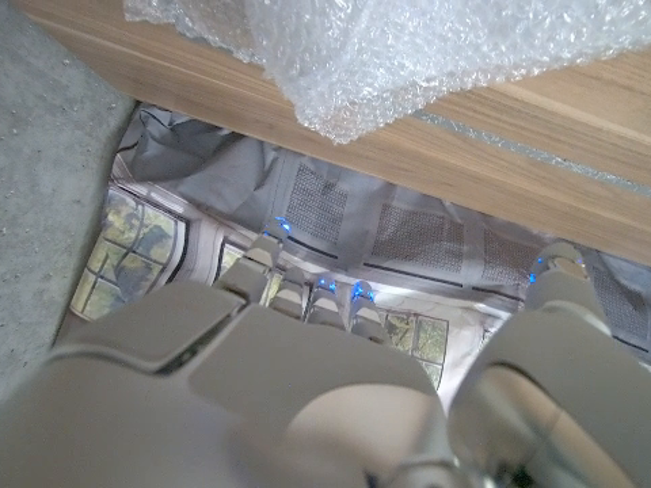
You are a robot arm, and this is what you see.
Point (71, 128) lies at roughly 0.52 m from the camera.
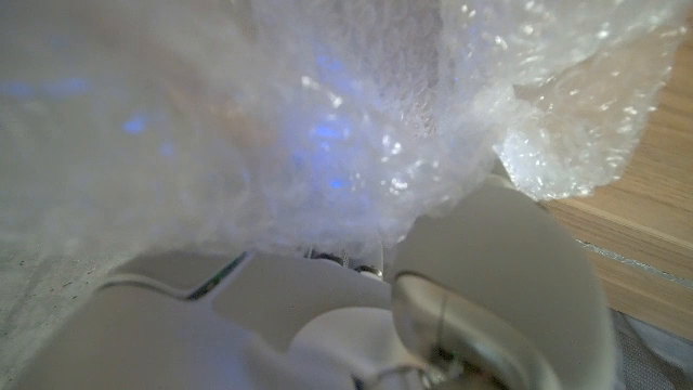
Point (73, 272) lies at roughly 0.40 m from the camera.
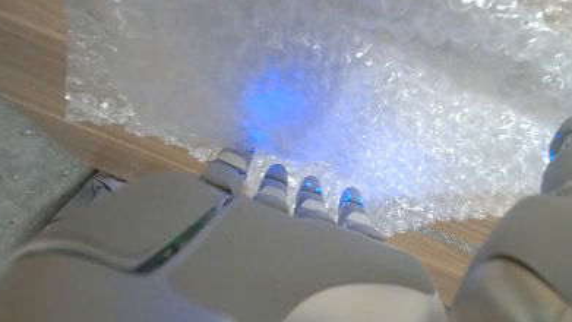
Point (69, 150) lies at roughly 0.57 m from the camera.
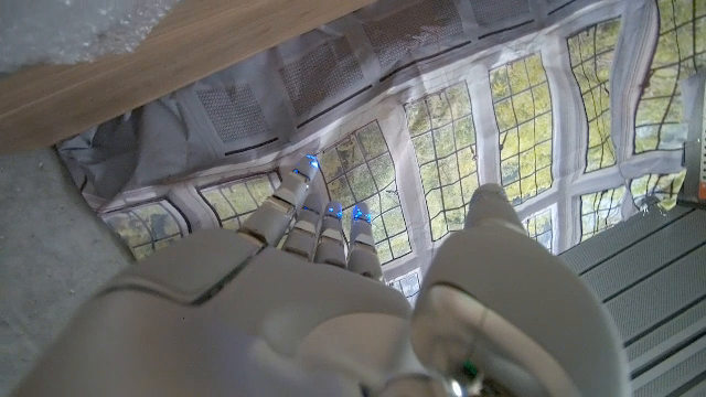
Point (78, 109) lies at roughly 0.41 m from the camera.
